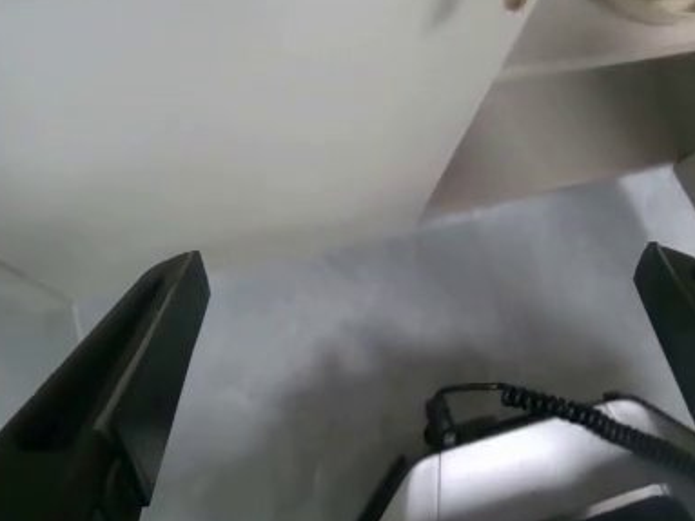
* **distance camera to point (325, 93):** 372 mm
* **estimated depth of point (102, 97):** 310 mm
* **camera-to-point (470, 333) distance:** 821 mm
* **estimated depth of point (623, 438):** 547 mm
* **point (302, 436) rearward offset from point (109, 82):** 479 mm
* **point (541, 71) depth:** 471 mm
